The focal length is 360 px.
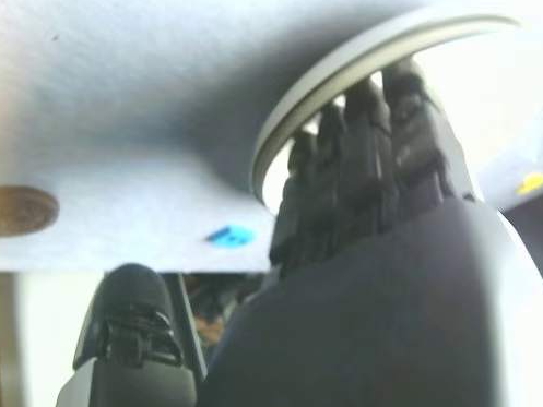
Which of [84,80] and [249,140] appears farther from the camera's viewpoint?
[249,140]

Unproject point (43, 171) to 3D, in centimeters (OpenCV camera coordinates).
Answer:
(-11.3, -1.6, 18.5)

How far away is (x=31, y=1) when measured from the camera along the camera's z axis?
114 millimetres

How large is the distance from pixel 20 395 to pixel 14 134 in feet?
1.597

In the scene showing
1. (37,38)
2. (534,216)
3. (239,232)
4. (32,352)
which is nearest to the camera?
(37,38)

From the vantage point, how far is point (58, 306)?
1.756 ft

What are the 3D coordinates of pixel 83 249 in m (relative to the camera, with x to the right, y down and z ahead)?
(-0.138, 0.034, 0.274)

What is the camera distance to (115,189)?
0.724 feet

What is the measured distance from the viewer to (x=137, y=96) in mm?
164

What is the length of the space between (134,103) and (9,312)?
0.540m

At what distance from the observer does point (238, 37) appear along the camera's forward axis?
0.154m

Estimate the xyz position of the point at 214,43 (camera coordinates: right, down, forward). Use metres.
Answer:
(-0.024, -0.067, 0.152)

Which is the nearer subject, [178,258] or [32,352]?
[178,258]

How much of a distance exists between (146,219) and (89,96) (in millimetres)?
127

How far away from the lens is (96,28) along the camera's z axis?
130 mm

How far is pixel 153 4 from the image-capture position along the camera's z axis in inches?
5.08

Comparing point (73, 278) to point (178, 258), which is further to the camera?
point (73, 278)

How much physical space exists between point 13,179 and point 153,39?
10.3 centimetres

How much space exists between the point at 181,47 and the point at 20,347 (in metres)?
0.541

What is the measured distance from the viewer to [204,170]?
0.774ft

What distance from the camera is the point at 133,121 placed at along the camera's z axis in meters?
0.176

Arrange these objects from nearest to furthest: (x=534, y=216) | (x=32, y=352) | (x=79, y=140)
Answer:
(x=79, y=140) < (x=32, y=352) < (x=534, y=216)

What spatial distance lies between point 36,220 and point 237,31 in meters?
0.154
